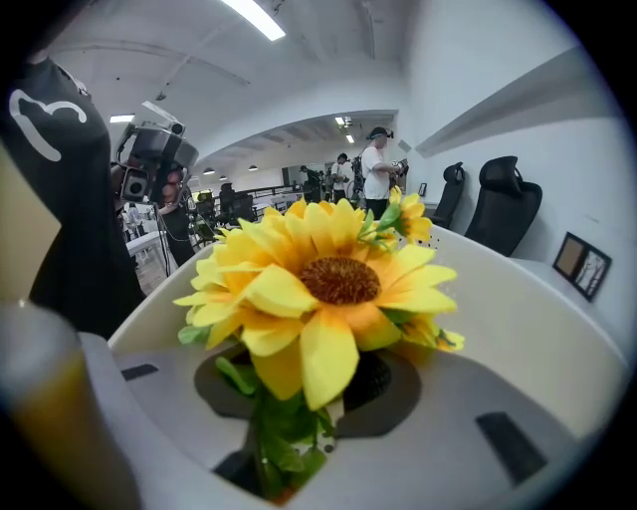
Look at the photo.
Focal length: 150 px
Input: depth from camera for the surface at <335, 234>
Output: 3.9 in
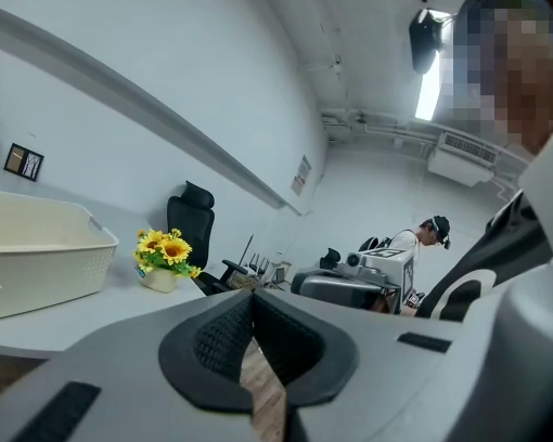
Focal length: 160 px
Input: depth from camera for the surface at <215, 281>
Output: 48.4 in
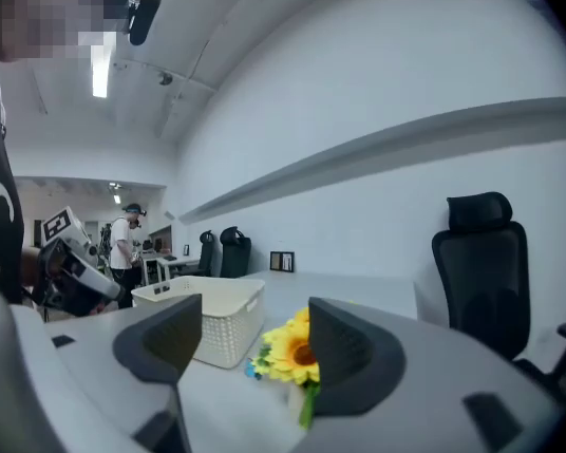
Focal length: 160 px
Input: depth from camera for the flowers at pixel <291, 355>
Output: 7.0 in
